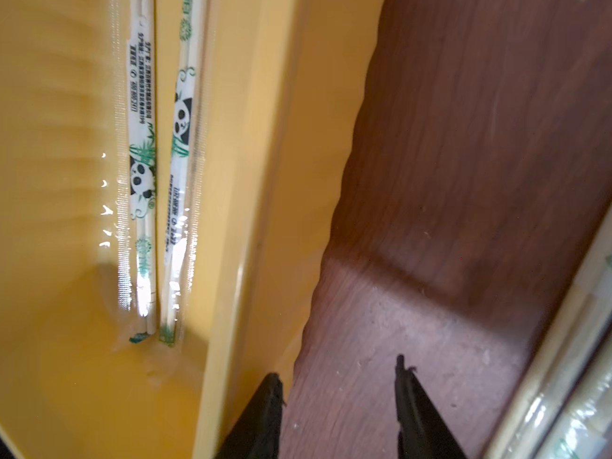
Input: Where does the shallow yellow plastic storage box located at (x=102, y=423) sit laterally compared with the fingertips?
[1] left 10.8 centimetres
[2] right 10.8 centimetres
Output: 1
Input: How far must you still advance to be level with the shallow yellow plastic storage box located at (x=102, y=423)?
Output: 2.3 centimetres.
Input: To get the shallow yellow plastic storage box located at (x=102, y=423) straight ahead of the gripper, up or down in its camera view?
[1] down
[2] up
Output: 1
